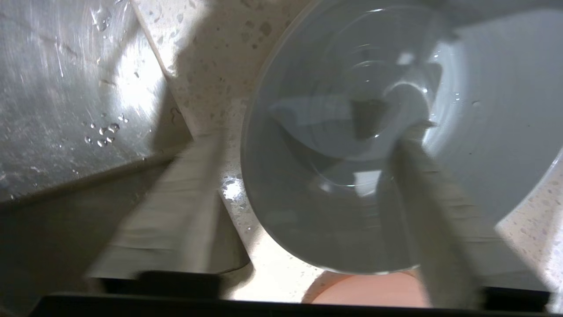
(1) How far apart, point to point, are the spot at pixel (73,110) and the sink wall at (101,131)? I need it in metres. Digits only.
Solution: 0.04
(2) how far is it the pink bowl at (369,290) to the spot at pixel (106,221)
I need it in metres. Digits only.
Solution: 0.36
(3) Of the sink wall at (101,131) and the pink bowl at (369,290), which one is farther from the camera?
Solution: sink wall
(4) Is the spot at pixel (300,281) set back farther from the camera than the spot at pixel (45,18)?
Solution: no
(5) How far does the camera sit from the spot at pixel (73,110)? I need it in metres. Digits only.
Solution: 0.33
